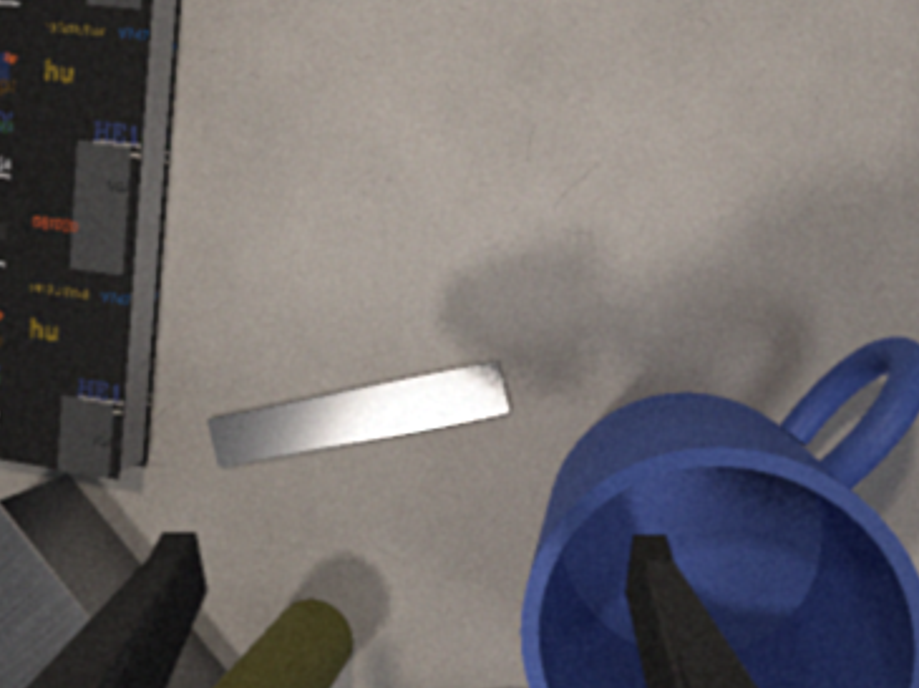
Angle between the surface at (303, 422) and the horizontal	0°
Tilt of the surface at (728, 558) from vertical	90°
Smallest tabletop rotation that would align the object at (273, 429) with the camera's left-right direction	13°
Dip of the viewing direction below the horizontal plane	77°
